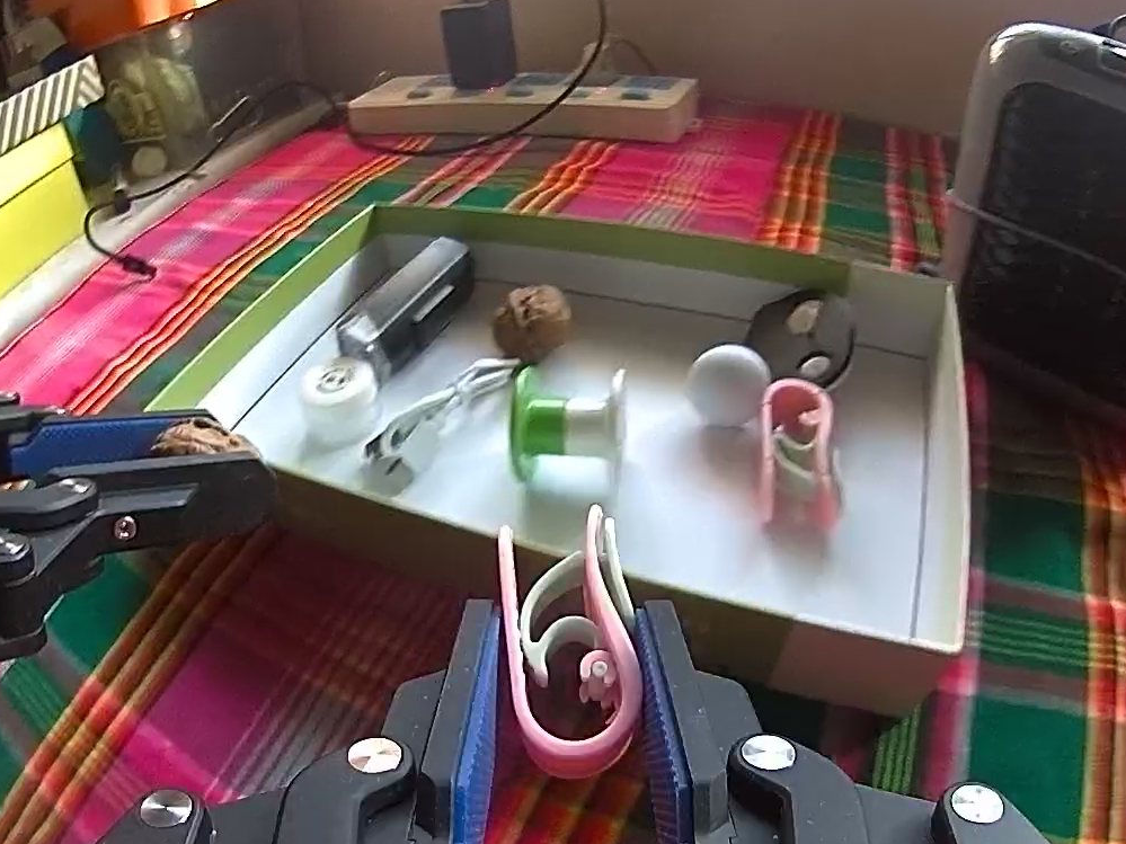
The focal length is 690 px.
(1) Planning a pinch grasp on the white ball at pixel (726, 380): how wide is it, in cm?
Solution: ~2.5 cm
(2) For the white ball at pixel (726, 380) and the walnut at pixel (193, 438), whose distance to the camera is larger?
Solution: The white ball
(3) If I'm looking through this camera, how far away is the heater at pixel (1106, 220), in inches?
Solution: ~6.4 in
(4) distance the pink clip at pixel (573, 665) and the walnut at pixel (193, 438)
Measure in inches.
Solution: ~3.9 in
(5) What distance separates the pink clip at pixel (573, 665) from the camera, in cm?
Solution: ~11.5 cm
